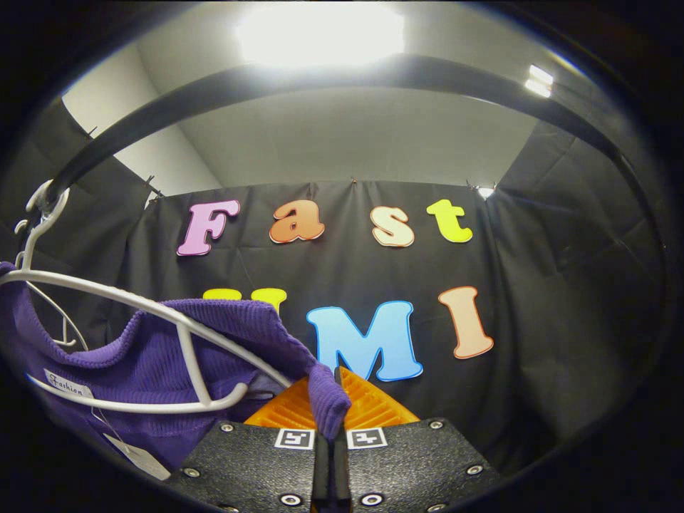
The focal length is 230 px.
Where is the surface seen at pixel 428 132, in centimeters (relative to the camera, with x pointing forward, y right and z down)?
(183.7, 87.5, -140.0)

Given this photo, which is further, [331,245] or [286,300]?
[331,245]

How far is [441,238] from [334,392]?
3.142 feet

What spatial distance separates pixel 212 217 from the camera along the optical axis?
92.1 centimetres

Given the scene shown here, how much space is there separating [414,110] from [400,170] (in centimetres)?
92.9

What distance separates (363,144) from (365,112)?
17.05 inches

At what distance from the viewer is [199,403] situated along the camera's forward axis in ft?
0.28

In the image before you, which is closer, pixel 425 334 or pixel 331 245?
pixel 425 334

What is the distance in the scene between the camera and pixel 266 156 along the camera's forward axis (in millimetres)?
2073

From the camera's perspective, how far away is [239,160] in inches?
80.56

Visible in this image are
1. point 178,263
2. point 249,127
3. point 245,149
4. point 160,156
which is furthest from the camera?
point 245,149

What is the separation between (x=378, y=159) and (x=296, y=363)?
2535mm

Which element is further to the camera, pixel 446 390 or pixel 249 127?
pixel 249 127

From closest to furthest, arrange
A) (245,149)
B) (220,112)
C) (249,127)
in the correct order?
(220,112) < (249,127) < (245,149)

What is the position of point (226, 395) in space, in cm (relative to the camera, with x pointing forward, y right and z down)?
(9.7, -6.6, 9.1)

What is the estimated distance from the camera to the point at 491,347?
642 millimetres

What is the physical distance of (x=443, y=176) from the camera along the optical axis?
2516 millimetres

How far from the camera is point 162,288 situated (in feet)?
2.38

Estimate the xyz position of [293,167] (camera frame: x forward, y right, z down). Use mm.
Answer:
(2308, -526, -1116)

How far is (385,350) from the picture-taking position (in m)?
0.66

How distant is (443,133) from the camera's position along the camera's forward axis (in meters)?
1.83

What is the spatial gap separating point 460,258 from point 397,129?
5.556 ft

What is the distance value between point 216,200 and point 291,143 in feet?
4.48
